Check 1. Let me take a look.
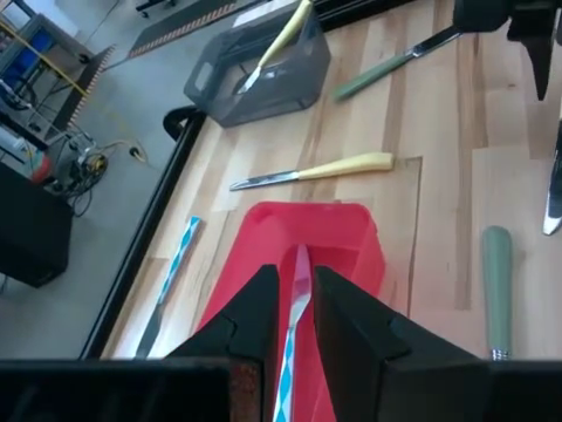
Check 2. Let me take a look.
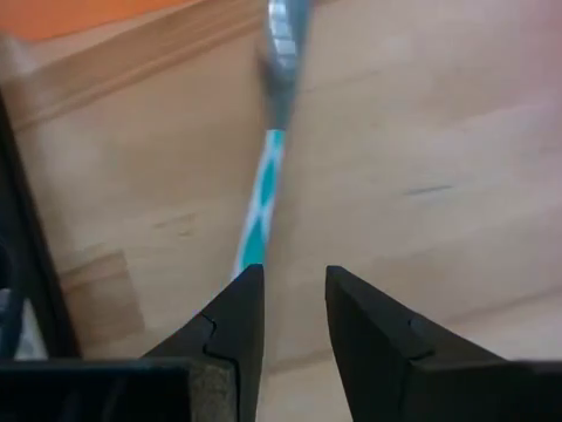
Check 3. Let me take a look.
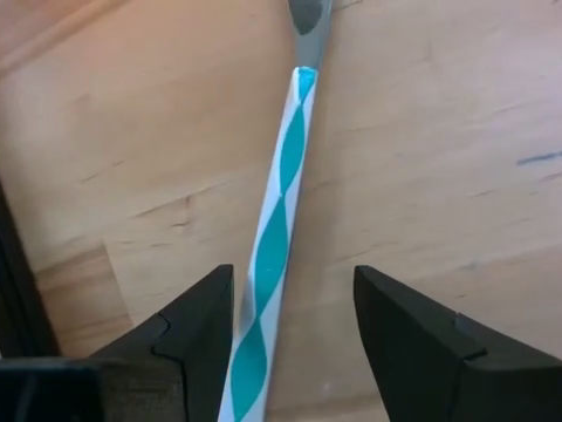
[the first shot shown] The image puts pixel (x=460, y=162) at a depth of 35.9cm.
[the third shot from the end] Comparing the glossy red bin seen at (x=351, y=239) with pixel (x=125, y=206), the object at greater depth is pixel (x=125, y=206).
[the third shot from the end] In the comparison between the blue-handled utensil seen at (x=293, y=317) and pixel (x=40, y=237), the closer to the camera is the blue-handled utensil seen at (x=293, y=317).
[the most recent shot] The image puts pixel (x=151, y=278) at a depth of 12.4cm.
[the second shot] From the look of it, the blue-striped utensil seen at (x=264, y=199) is 16.0cm from the camera.
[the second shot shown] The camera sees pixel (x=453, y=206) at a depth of 15.9cm.
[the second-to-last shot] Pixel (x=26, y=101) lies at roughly 17.0cm from the camera.
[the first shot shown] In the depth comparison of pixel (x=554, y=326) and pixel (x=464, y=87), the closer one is pixel (x=554, y=326).
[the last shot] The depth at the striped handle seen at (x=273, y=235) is 10.7cm.
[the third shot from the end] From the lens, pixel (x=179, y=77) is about 300.5cm away.
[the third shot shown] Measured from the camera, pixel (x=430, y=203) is 10.4cm away.
